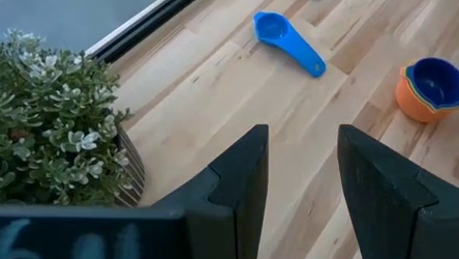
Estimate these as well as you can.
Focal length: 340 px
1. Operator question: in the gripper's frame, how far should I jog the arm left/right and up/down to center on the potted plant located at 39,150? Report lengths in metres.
0.170 m left / 0.064 m down
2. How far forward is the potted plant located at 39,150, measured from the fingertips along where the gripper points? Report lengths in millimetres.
97 mm
